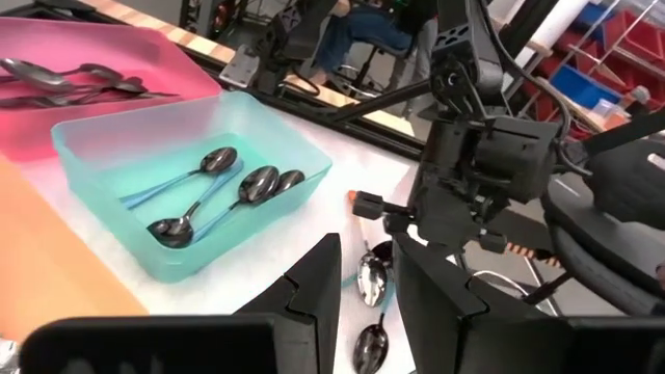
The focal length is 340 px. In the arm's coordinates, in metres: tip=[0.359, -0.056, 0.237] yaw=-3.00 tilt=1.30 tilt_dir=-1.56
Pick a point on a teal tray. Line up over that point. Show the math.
Teal tray: pixel (128, 150)
Going straight down, the gripper lands: below the picture
Error right in the picture ≈ -0.180 m
Error up in the picture ≈ 0.258 m
Picture right, in the arm's axes = (cos(yaw), sin(yaw)) = (cos(-3.00), sin(-3.00)) = (-0.990, -0.141)
Picture up, in the arm's axes = (-sin(yaw), cos(yaw)) = (0.141, -0.990)
Move = error right × picture right + error up × picture up = -0.180 × (-0.990, -0.141) + 0.258 × (0.141, -0.990) = (0.215, -0.230) m
Goal = tip + move = (0.359, -0.056) + (0.215, -0.230) = (0.574, -0.286) m
Length of the move = √(0.215² + (-0.230)²) = 0.315 m
Already lined up (within 0.02 m)? 0.315 ≥ 0.02, so no
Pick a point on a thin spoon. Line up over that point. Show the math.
Thin spoon: pixel (171, 230)
Going straight down, the gripper lands: below the picture
Error right in the picture ≈ -0.096 m
Error up in the picture ≈ 0.168 m
Picture right, in the arm's axes = (cos(yaw), sin(yaw)) = (cos(-3.00), sin(-3.00)) = (-0.990, -0.141)
Picture up, in the arm's axes = (-sin(yaw), cos(yaw)) = (0.141, -0.990)
Move = error right × picture right + error up × picture up = -0.096 × (-0.990, -0.141) + 0.168 × (0.141, -0.990) = (0.119, -0.153) m
Goal = tip + move = (0.359, -0.056) + (0.119, -0.153) = (0.478, -0.209) m
Length of the move = √(0.119² + (-0.153)²) = 0.194 m
Already lined up (within 0.02 m)? 0.194 ≥ 0.02, so no
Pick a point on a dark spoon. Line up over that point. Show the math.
Dark spoon: pixel (218, 160)
Going straight down, the gripper lands: below the picture
Error right in the picture ≈ -0.085 m
Error up in the picture ≈ 0.294 m
Picture right, in the arm's axes = (cos(yaw), sin(yaw)) = (cos(-3.00), sin(-3.00)) = (-0.990, -0.141)
Picture up, in the arm's axes = (-sin(yaw), cos(yaw)) = (0.141, -0.990)
Move = error right × picture right + error up × picture up = -0.085 × (-0.990, -0.141) + 0.294 × (0.141, -0.990) = (0.126, -0.279) m
Goal = tip + move = (0.359, -0.056) + (0.126, -0.279) = (0.485, -0.335) m
Length of the move = √(0.126² + (-0.279)²) = 0.306 m
Already lined up (within 0.02 m)? 0.306 ≥ 0.02, so no
